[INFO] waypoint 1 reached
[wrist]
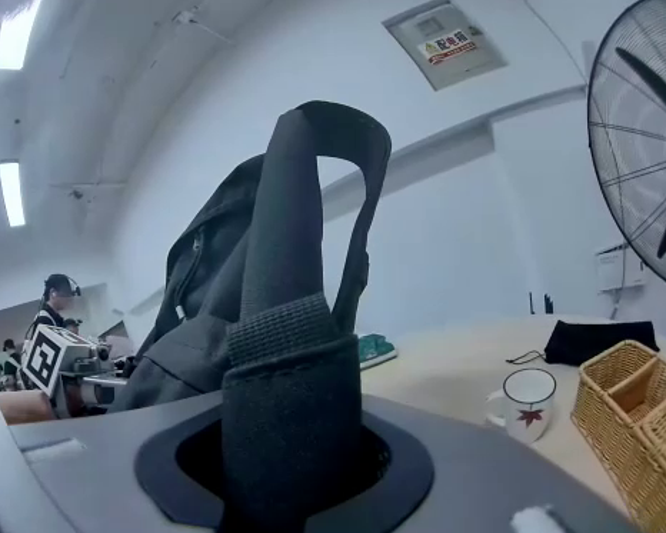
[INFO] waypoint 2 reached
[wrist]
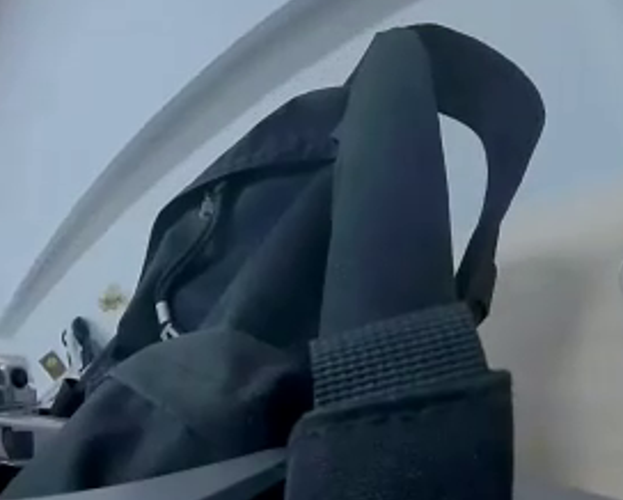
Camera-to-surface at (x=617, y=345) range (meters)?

0.198 m

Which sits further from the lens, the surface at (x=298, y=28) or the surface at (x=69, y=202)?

the surface at (x=69, y=202)

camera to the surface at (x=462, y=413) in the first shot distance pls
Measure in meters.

0.326 m

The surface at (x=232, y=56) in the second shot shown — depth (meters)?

1.115 m

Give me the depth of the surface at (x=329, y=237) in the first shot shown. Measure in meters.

1.361 m

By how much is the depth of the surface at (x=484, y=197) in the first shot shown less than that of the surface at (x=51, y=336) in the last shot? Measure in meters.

1.455 m

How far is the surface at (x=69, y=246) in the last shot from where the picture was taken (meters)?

1.921 m

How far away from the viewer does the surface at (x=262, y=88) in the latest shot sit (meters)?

1.215 m

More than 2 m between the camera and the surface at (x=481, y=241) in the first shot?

no

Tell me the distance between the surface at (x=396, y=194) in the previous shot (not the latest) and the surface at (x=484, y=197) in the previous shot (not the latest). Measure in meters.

0.460 m

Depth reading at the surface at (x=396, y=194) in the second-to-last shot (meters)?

1.185 m

